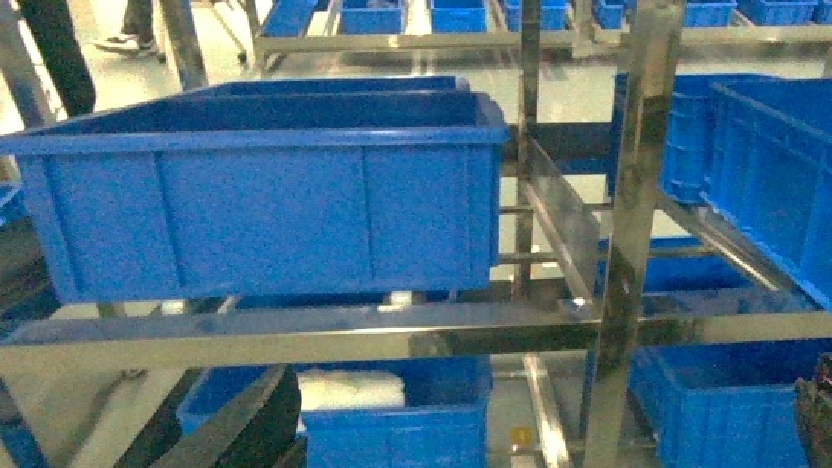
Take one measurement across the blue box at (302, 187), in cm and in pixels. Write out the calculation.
Real size ≈ 44.7 cm
Endpoints: (28, 197), (498, 181)
Apparent size = sqrt((498 - 28)^2 + (197 - 181)^2) = 470 px
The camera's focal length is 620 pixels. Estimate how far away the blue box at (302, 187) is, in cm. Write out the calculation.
Depth = focal length * real size / apparent size = 620 * 44.7 / 470 = 59.0 cm
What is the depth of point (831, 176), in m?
0.587
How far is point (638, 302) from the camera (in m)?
0.599
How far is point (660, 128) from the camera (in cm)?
51.2
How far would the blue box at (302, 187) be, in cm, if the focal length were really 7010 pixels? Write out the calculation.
Depth = focal length * real size / apparent size = 7010 * 44.7 / 470 = 666.7 cm
